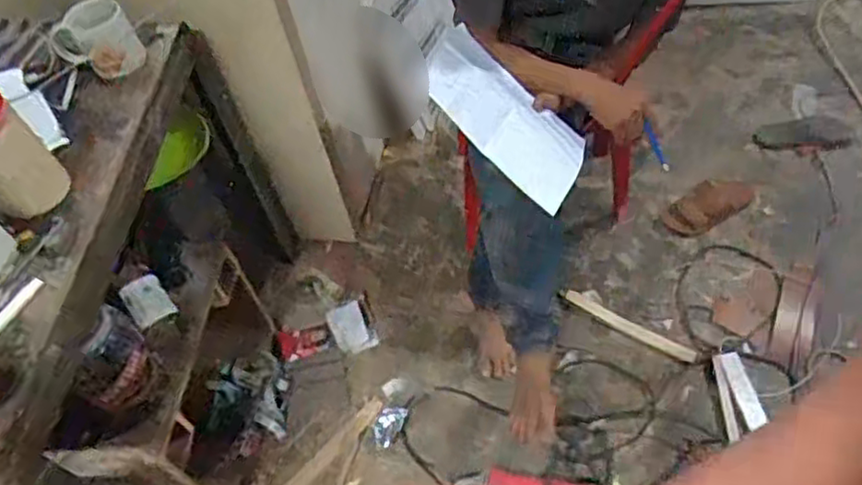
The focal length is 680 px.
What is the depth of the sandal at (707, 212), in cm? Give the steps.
Edge pixels: (667, 230), (747, 183)
True size ≈ 23.5 cm
Size in the image = √((747 − 667)² + (230 − 183)²) = 93 px
Depth = focal length × true size ÷ size in the image = 680 × 23.5 ÷ 93 = 171.8 cm
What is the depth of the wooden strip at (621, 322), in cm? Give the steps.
Edge pixels: (561, 292), (696, 361)
True size ≈ 34.2 cm
Size in the image = √((696 − 561)² + (361 − 292)²) = 152 px
Depth = focal length × true size ÷ size in the image = 680 × 34.2 ÷ 152 = 153.0 cm
